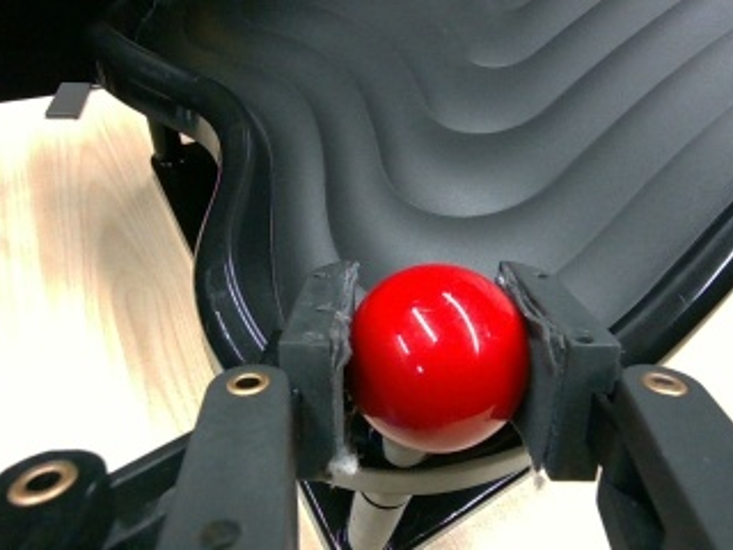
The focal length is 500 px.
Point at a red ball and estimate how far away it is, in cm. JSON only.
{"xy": [438, 367], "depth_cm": 7.5}
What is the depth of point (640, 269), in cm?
12.1
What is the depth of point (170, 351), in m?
0.236
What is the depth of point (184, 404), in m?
0.220
